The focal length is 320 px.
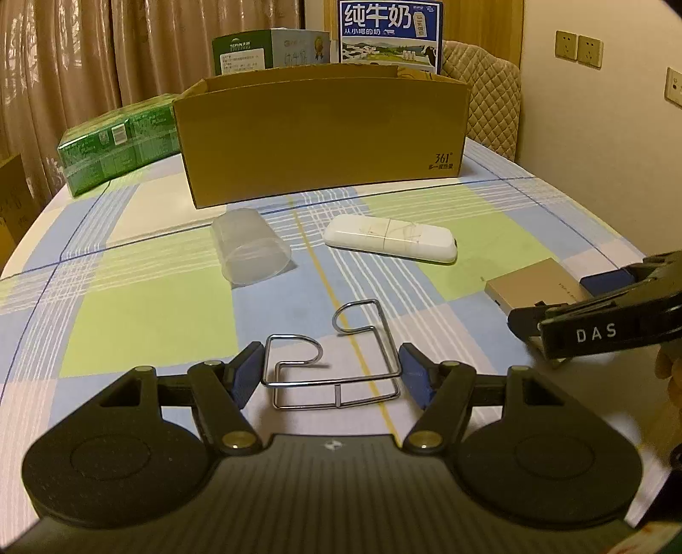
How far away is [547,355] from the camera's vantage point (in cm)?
12.8

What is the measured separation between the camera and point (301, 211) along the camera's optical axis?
32.3 centimetres

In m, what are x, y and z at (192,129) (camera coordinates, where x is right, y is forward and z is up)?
(-0.139, 0.272, 0.141)

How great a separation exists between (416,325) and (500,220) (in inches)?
7.28

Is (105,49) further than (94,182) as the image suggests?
Yes

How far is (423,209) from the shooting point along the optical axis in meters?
0.322

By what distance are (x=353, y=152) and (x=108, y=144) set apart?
39.6 cm

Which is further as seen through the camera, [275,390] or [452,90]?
[452,90]

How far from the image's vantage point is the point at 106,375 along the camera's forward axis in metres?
0.165

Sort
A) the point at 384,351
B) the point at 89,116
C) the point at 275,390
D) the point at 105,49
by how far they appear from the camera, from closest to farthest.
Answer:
the point at 275,390
the point at 384,351
the point at 105,49
the point at 89,116

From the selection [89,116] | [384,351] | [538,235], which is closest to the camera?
[384,351]

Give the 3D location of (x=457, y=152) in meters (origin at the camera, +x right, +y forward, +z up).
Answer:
(0.157, 0.361, 0.151)

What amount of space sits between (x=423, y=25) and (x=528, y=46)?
52.4cm

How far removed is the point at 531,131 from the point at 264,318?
1031mm

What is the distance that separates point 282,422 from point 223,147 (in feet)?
0.865

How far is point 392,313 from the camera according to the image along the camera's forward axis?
21.1cm

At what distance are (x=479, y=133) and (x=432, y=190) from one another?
23.31 inches

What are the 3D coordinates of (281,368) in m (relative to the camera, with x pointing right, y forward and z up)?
(-0.030, 0.179, -0.057)

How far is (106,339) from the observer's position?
0.189m

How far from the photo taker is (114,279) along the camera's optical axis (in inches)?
9.53

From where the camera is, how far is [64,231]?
31.5cm

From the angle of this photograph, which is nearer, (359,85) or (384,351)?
(384,351)

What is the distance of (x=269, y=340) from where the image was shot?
18.5 centimetres
